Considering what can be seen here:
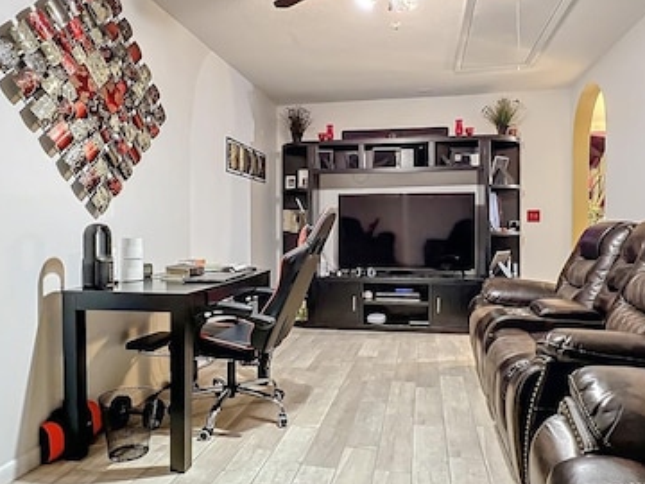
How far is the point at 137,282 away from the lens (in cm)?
253

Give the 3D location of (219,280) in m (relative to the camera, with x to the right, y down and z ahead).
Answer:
(-0.51, 0.19, 2.53)

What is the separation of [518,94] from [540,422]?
4112 mm

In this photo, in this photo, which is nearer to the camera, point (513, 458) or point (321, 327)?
point (513, 458)

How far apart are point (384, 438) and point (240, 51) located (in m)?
2.94

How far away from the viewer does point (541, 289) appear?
3.28 meters

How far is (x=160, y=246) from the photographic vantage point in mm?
3109

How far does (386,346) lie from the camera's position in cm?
427

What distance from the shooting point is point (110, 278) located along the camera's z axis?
2423mm

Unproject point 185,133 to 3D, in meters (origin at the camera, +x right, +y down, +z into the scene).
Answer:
(-0.91, -0.72, 3.41)

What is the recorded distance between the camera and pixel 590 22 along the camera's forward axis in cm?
336

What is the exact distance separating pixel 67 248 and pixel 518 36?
3192mm

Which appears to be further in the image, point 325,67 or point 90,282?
point 325,67

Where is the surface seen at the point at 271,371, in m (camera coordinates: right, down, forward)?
(-0.35, 0.89, 3.52)

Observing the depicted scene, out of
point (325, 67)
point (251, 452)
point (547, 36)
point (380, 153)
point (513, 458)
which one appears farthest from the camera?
point (380, 153)

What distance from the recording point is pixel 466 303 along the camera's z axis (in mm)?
4791

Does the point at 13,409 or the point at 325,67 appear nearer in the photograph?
the point at 13,409

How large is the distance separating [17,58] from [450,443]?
246 centimetres

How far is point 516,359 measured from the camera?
6.58 ft

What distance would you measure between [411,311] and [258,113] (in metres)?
2.41

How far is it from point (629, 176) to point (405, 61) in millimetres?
1865

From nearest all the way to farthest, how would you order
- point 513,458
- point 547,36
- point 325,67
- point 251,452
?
point 513,458, point 251,452, point 547,36, point 325,67

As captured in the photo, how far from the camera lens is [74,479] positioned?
6.67 ft
